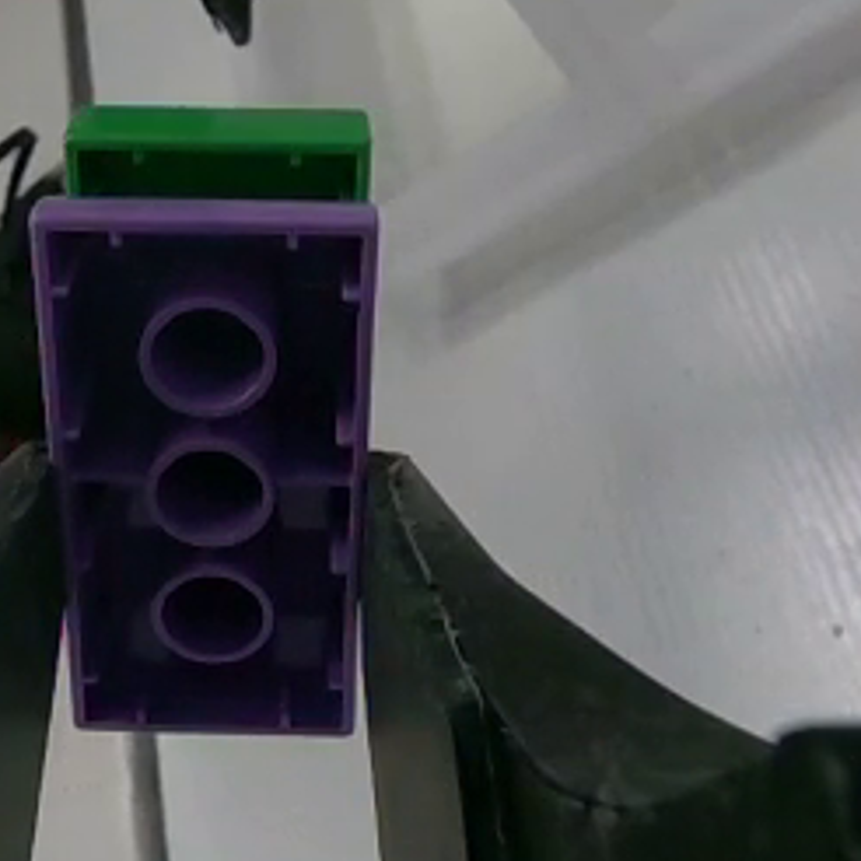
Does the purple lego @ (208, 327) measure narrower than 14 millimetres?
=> No
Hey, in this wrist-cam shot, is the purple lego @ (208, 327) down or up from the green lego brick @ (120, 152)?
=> Down
